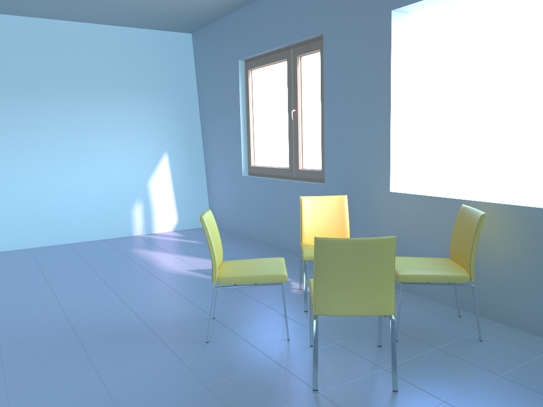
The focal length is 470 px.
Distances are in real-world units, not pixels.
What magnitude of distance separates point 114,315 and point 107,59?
3585 mm

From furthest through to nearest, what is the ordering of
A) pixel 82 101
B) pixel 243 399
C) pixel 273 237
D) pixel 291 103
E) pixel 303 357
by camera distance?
pixel 82 101 > pixel 273 237 > pixel 291 103 > pixel 303 357 > pixel 243 399

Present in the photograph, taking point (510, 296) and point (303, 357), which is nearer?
point (303, 357)

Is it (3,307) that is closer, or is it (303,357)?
(303,357)

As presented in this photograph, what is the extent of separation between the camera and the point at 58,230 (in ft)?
17.3

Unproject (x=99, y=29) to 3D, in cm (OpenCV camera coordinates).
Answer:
(-201, -204, 550)

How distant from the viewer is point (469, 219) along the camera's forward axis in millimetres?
2645

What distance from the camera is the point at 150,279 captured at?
12.6ft

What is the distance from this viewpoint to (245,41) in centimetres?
497

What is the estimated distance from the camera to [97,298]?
341 centimetres

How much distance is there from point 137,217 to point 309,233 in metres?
2.99

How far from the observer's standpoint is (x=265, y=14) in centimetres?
460

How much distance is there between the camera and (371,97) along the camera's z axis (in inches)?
138

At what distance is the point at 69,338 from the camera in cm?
272

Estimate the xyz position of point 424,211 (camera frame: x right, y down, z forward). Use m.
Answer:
(1.04, 0.05, 3.18)

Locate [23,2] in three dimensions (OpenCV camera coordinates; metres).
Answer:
(-2.42, -1.96, 4.59)

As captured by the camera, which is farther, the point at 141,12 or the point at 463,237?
the point at 141,12

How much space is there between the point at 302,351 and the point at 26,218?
3.90m

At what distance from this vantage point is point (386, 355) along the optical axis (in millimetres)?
2409

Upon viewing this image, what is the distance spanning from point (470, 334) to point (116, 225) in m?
4.19

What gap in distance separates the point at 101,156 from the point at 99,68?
104cm

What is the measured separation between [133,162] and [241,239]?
164 centimetres

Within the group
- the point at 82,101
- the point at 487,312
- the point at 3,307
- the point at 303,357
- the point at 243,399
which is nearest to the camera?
the point at 243,399
